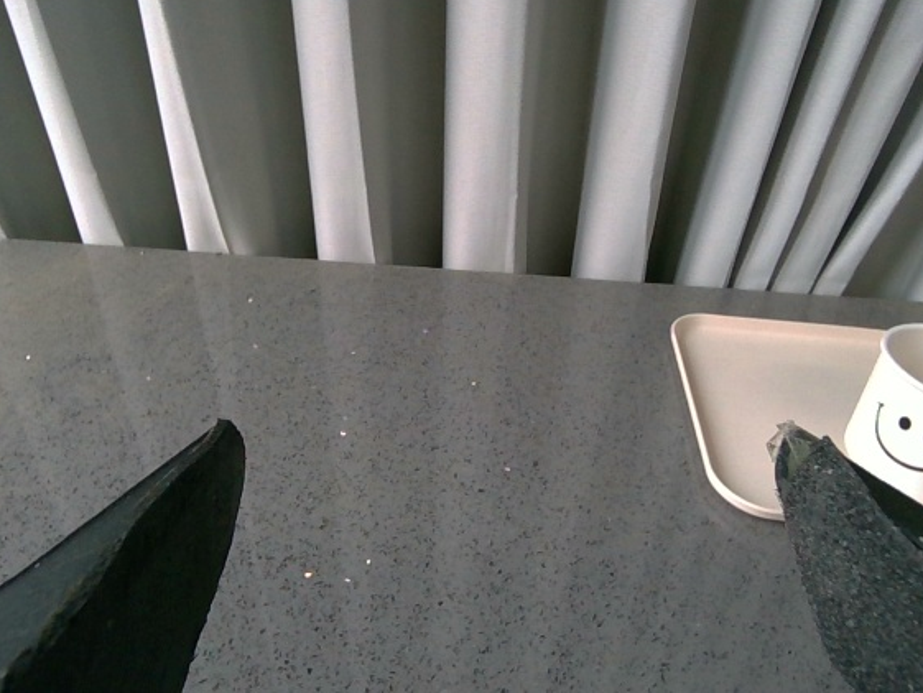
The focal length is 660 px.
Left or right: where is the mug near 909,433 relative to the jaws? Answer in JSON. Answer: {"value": "right"}
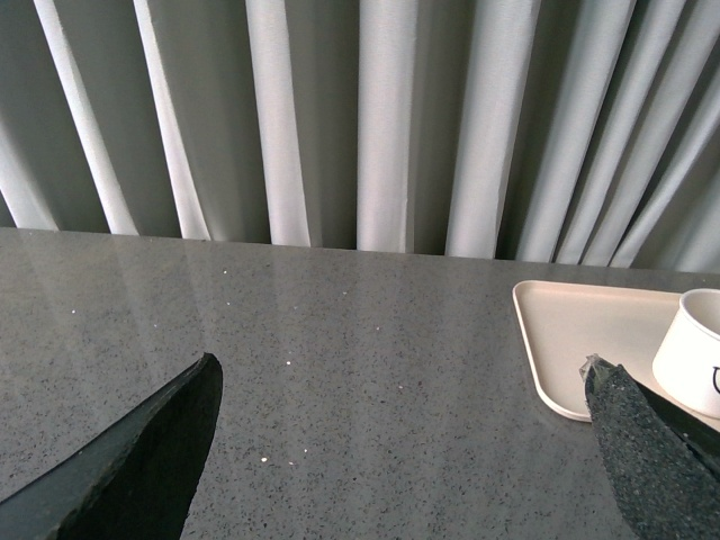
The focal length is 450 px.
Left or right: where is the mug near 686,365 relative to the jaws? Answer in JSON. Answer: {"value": "right"}
